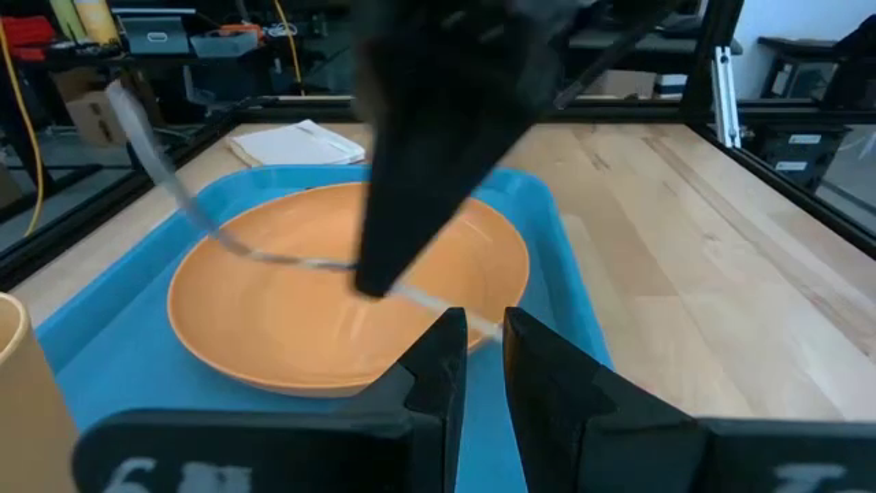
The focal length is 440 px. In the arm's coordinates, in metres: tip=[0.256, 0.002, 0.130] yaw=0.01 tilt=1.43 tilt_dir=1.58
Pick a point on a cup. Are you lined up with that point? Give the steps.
Cup: pixel (37, 429)
Going straight down, the gripper lands: below the image
Offset right in the image ≈ -0.154 m
Offset up in the image ≈ 0.022 m
Image right, in the arm's axes = (cos(yaw), sin(yaw)) = (cos(0.01), sin(0.01)) = (1.000, 0.010)
Image up, in the arm's axes = (-sin(yaw), cos(yaw)) = (-0.010, 1.000)
Move = offset right · image right + offset up · image up = -0.154 · (1.000, 0.010) + 0.022 · (-0.010, 1.000) = (-0.154, 0.020) m
Target = tip + move = (0.256, 0.002) + (-0.154, 0.020) = (0.102, 0.022) m
Length of the move = √((-0.154)² + 0.020²) = 0.155 m
Lined up (within 0.02 m)? 0.155 ≥ 0.02, so no
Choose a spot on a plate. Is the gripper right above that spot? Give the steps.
Plate: pixel (275, 322)
Going straight down, the gripper lands: below the image
Offset right in the image ≈ -0.126 m
Offset up in the image ≈ 0.166 m
Image right, in the arm's axes = (cos(yaw), sin(yaw)) = (cos(0.01), sin(0.01)) = (1.000, 0.010)
Image up, in the arm's axes = (-sin(yaw), cos(yaw)) = (-0.010, 1.000)
Move = offset right · image right + offset up · image up = -0.126 · (1.000, 0.010) + 0.166 · (-0.010, 1.000) = (-0.128, 0.165) m
Target = tip + move = (0.256, 0.002) + (-0.128, 0.165) = (0.128, 0.167) m
Length of the move = √((-0.128)² + 0.165²) = 0.209 m
Lined up (within 0.02 m)? 0.209 ≥ 0.02, so no
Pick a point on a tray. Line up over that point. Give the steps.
Tray: pixel (119, 360)
Going straight down, the gripper lands: below the image
Offset right in the image ≈ -0.219 m
Offset up in the image ≈ 0.131 m
Image right, in the arm's axes = (cos(yaw), sin(yaw)) = (cos(0.01), sin(0.01)) = (1.000, 0.010)
Image up, in the arm's axes = (-sin(yaw), cos(yaw)) = (-0.010, 1.000)
Move = offset right · image right + offset up · image up = -0.219 · (1.000, 0.010) + 0.131 · (-0.010, 1.000) = (-0.220, 0.129) m
Target = tip + move = (0.256, 0.002) + (-0.220, 0.129) = (0.036, 0.131) m
Length of the move = √((-0.220)² + 0.129²) = 0.255 m
Lined up already (within 0.02 m)? 0.255 ≥ 0.02, so no
